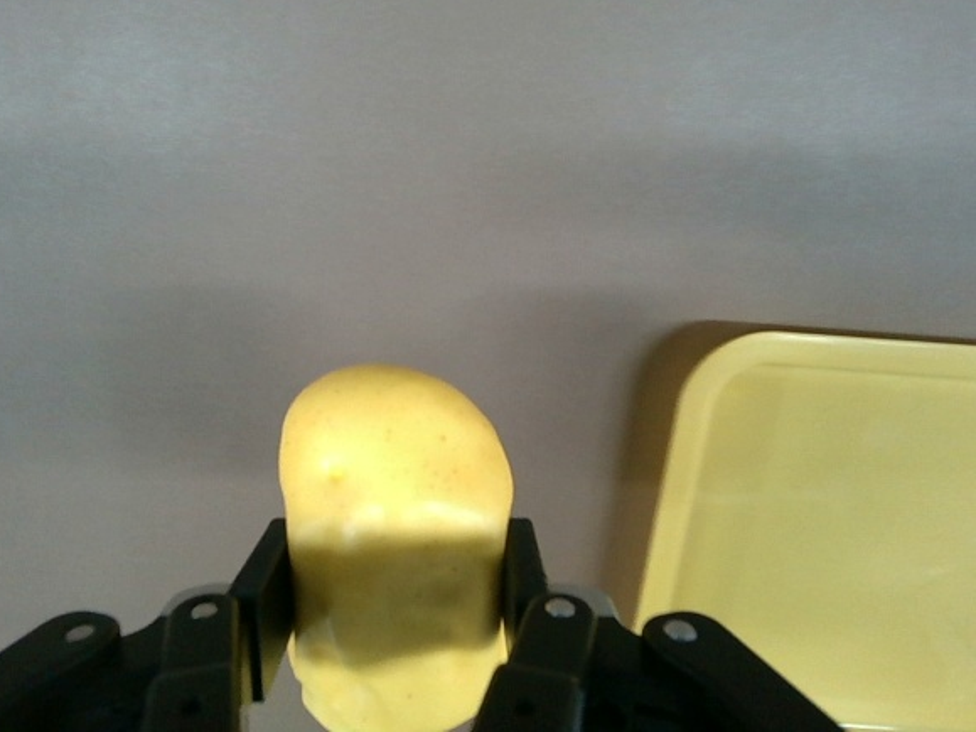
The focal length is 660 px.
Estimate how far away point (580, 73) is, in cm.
26.7
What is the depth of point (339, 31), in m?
0.265
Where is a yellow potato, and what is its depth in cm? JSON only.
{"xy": [396, 479], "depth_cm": 13.3}
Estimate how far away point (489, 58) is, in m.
0.266
